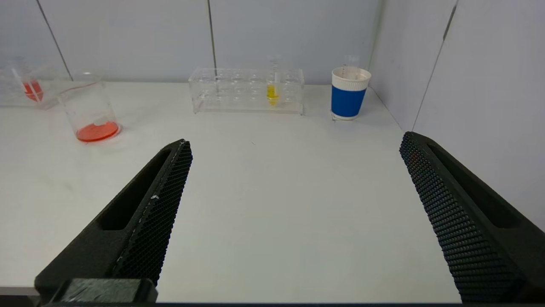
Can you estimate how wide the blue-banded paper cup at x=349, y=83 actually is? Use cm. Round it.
The blue-banded paper cup at x=349, y=83: about 6 cm.
